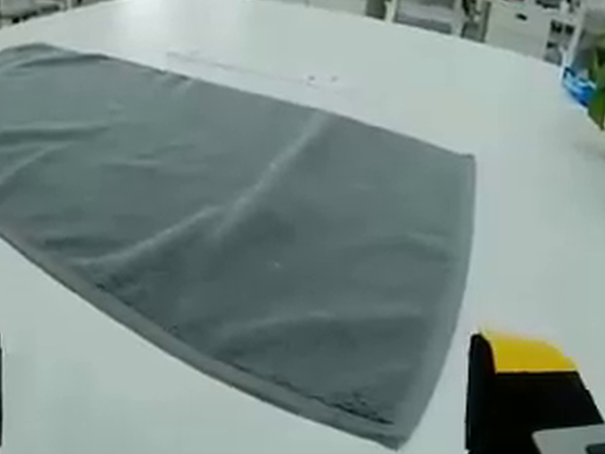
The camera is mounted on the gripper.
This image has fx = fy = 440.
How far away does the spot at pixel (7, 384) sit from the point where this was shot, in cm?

18.1 centimetres, roughly.

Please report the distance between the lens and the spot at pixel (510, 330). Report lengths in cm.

Around 26.7 centimetres.

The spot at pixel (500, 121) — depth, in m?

That's 0.560 metres.

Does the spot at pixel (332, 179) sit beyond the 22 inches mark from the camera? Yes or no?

No

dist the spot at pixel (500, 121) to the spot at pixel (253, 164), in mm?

It comes to 376 millimetres.

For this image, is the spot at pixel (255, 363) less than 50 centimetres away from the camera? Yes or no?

Yes

